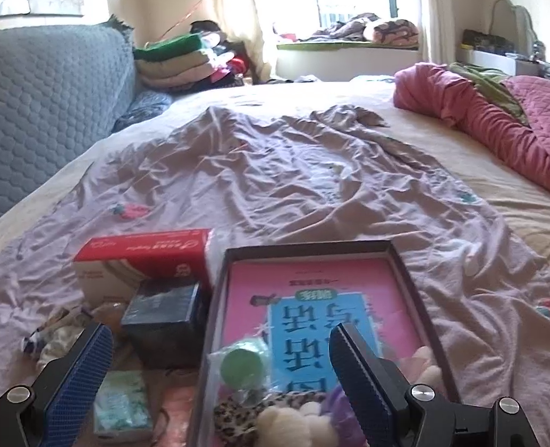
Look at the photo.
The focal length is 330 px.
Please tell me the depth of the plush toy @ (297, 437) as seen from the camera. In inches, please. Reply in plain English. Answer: In camera coordinates, the plush toy @ (297, 437) has a depth of 7.4 in.
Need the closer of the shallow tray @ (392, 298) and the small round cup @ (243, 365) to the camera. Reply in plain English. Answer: Looking at the shallow tray @ (392, 298) and the small round cup @ (243, 365), the camera sits closer to the small round cup.
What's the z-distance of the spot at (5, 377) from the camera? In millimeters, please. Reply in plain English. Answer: In this image, the depth of the spot at (5, 377) is roughly 259 mm.
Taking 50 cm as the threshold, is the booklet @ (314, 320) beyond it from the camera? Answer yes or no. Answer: no
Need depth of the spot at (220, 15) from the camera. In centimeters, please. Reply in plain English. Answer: From where the picture was taken, the spot at (220, 15) is about 235.9 cm away.
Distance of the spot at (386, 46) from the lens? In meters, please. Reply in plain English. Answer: The z-distance from the camera to the spot at (386, 46) is 2.641 m.
